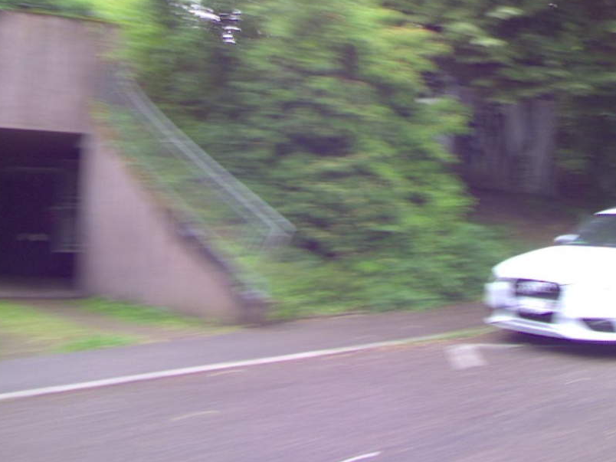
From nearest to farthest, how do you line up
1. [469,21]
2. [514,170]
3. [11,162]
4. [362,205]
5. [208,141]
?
[362,205] → [469,21] → [208,141] → [514,170] → [11,162]

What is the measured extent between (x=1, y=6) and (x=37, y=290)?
19.6ft

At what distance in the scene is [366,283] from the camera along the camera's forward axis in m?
9.97

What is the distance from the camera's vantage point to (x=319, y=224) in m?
10.4

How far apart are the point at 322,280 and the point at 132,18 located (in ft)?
21.2

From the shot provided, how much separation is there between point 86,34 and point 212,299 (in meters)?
8.85

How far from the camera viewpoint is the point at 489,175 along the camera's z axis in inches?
681

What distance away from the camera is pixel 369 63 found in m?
10.3

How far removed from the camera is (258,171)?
39.1ft

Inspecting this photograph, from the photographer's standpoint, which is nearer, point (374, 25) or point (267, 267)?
point (267, 267)

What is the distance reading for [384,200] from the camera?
10.7 metres

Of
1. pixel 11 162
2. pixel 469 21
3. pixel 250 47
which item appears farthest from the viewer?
pixel 11 162

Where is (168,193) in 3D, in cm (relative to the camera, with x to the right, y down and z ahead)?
(-209, -54, 1138)

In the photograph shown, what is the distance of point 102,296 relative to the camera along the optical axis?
1300 centimetres

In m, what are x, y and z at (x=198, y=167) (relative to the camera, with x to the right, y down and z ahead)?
(-1.90, -1.06, 13.07)

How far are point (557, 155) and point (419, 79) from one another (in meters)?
9.09

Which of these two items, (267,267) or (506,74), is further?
(506,74)

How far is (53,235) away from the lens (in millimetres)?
21516

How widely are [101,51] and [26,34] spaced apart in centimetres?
156

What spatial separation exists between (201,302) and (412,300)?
2796 mm

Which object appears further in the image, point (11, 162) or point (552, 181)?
point (11, 162)

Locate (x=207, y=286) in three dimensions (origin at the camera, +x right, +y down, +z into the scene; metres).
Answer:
(-1.30, 0.68, 9.84)

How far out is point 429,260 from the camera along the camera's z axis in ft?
34.6
